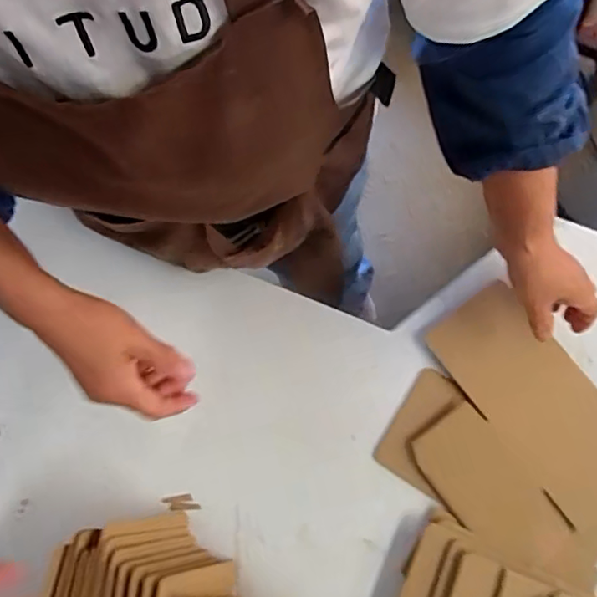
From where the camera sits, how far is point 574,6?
37.3 cm

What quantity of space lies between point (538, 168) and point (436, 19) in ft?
0.55

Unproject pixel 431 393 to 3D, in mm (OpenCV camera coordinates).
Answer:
(137, 98, 589)

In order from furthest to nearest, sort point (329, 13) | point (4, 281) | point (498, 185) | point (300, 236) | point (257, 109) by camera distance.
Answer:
1. point (300, 236)
2. point (498, 185)
3. point (4, 281)
4. point (257, 109)
5. point (329, 13)

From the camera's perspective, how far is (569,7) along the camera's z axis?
37.3cm

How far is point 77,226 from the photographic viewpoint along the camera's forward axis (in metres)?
0.62

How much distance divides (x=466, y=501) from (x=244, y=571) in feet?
0.75

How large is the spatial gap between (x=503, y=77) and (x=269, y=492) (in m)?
0.45

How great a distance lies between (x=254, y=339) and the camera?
63.9 centimetres

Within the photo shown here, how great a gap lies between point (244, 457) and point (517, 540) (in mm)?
277

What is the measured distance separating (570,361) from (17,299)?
0.52 metres

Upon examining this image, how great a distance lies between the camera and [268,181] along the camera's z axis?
0.36m

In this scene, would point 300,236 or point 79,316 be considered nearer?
point 79,316

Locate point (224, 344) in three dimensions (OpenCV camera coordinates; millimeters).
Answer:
(-84, 51, 638)

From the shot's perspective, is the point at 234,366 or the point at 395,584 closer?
the point at 395,584

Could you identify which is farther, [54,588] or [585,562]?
[585,562]

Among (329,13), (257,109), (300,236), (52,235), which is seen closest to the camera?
(329,13)

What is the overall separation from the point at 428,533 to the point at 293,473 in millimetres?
144

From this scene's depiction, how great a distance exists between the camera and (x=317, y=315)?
24.83 inches

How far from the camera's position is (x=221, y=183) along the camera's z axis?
1.061 ft

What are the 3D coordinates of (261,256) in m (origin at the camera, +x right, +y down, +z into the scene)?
(-0.036, -0.041, 0.535)

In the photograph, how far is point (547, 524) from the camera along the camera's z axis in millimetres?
552

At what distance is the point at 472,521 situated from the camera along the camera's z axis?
554 mm
